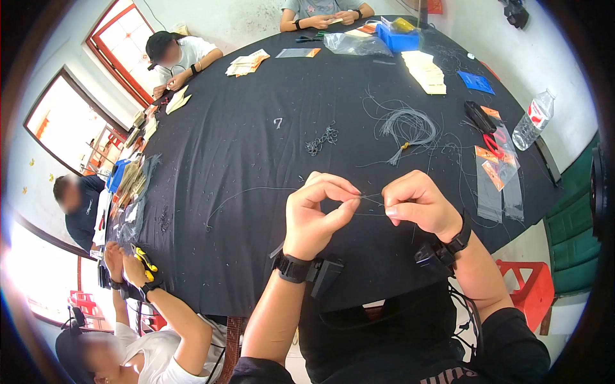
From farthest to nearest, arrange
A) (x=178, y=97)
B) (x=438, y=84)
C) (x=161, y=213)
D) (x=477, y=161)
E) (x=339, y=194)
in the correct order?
(x=178, y=97) → (x=161, y=213) → (x=438, y=84) → (x=477, y=161) → (x=339, y=194)

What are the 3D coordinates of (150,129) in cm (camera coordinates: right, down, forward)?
(-77.4, -31.6, 70.1)

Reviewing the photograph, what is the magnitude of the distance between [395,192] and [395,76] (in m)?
0.45

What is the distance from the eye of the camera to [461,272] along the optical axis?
0.707 ft

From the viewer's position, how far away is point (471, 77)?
40.4 centimetres

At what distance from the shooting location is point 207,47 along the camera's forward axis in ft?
2.64

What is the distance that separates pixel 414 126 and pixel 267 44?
2.715 feet

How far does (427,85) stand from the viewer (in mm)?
409

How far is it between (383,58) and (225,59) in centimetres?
81.6

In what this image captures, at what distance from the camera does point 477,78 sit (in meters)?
0.40

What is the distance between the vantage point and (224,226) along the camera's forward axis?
1.280ft

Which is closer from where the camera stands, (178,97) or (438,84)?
(438,84)

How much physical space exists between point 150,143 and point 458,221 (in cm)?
106.4

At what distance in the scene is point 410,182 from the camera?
0.21m

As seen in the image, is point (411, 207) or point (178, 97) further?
point (178, 97)

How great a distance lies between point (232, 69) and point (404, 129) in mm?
725

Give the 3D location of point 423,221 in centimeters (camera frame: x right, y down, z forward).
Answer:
(13.1, 3.2, 19.1)

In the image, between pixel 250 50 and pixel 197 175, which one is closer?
pixel 197 175

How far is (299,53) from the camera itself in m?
0.62

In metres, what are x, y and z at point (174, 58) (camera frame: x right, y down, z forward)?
(-0.773, -0.782, 0.735)

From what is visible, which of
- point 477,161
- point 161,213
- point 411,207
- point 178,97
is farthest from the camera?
point 178,97

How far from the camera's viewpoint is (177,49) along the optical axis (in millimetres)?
699

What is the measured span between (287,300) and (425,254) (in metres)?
0.20
